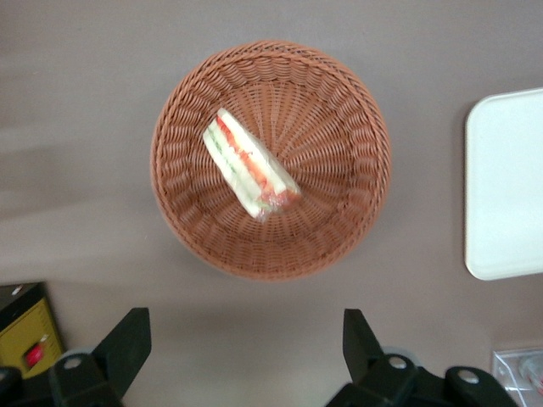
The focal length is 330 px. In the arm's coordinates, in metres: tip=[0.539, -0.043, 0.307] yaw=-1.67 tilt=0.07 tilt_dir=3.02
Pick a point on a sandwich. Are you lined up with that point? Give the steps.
Sandwich: pixel (248, 165)
Where the gripper would land: (261, 218)
Error right in the picture ≈ -0.014 m
Error up in the picture ≈ 0.051 m
Picture right, in the arm's axes = (cos(yaw), sin(yaw)) = (cos(-1.67), sin(-1.67)) = (-0.099, -0.995)
Picture up, in the arm's axes = (-sin(yaw), cos(yaw)) = (0.995, -0.099)
Move = error right × picture right + error up × picture up = -0.014 × (-0.099, -0.995) + 0.051 × (0.995, -0.099) = (0.052, 0.009) m
New position = tip + move = (0.539, -0.043) + (0.052, 0.009) = (0.591, -0.034) m
Distance to move = √(0.052² + 0.009²) = 0.053 m
Lined up (within 0.02 m)? 0.053 ≥ 0.02, so no
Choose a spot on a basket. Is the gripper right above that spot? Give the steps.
Basket: pixel (339, 230)
Where the gripper would land: (261, 218)
Error right in the picture ≈ 0.102 m
Error up in the picture ≈ -0.044 m
Picture right, in the arm's axes = (cos(yaw), sin(yaw)) = (cos(-1.67), sin(-1.67)) = (-0.099, -0.995)
Picture up, in the arm's axes = (-sin(yaw), cos(yaw)) = (0.995, -0.099)
Move = error right × picture right + error up × picture up = 0.102 × (-0.099, -0.995) + (-0.044) × (0.995, -0.099) = (-0.054, -0.097) m
New position = tip + move = (0.539, -0.043) + (-0.054, -0.097) = (0.485, -0.140) m
Distance to move = √((-0.054)² + (-0.097)²) = 0.111 m
Lined up (within 0.02 m)? 0.111 ≥ 0.02, so no
